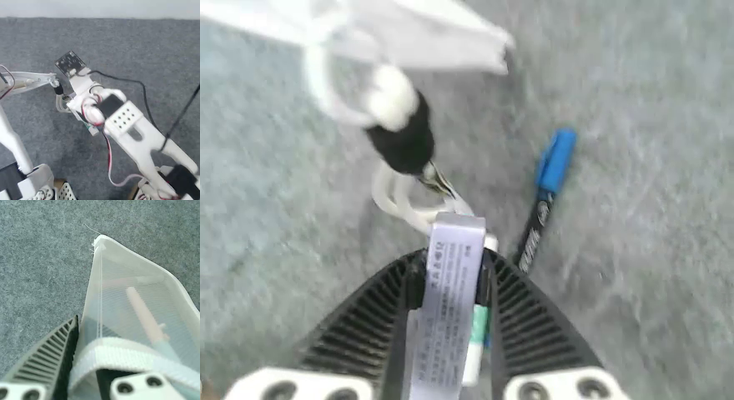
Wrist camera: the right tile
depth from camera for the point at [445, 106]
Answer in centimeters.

25.3

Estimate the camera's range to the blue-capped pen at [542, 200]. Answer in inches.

9.2

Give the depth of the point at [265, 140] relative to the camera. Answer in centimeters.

24.8

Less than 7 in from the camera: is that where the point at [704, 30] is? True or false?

False

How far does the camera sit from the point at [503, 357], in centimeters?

8.6

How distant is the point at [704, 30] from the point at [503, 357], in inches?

11.2

